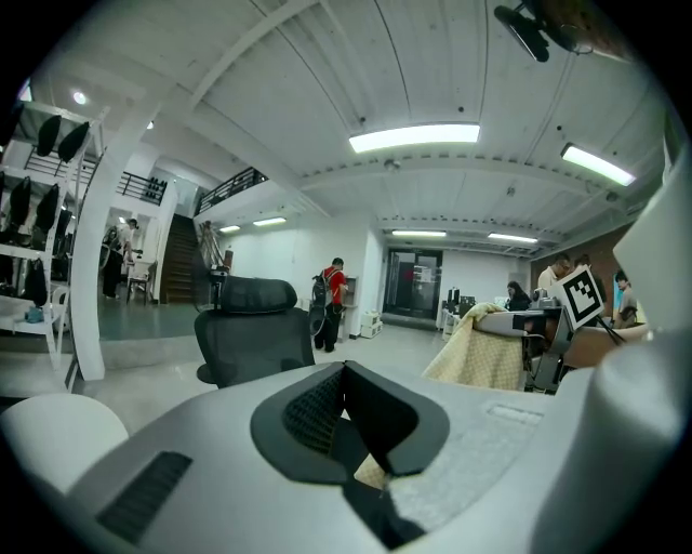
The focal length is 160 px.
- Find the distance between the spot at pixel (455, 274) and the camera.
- Around 4521 millimetres.
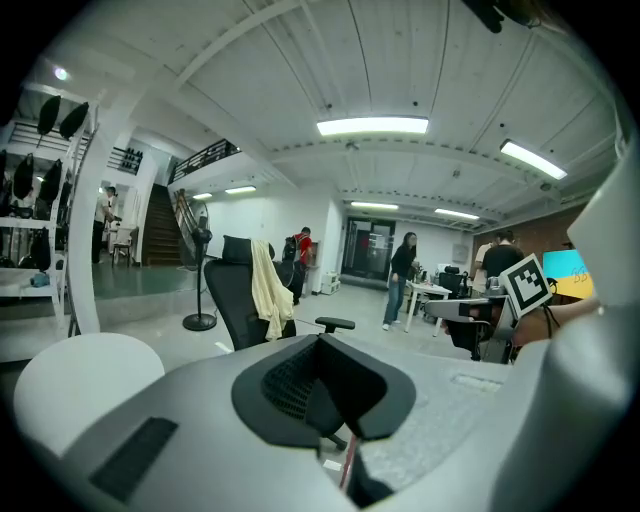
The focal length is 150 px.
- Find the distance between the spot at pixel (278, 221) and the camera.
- Around 3870 millimetres.
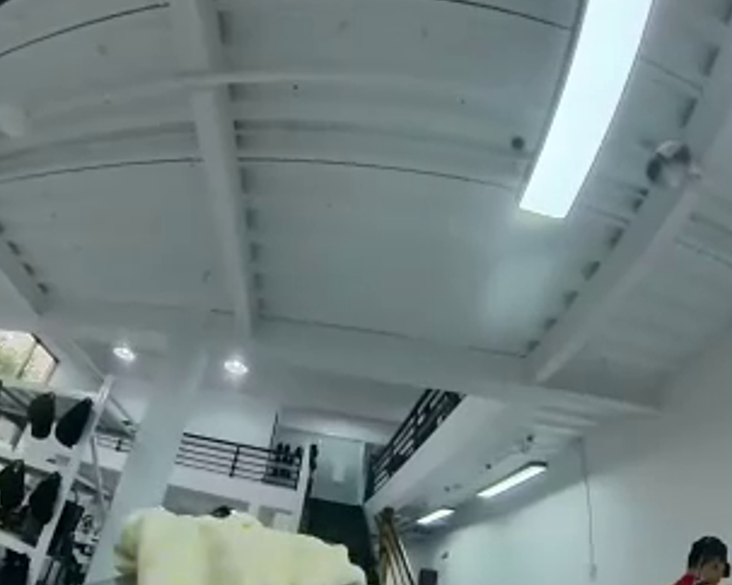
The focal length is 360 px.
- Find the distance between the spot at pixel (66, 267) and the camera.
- Around 2129 millimetres.
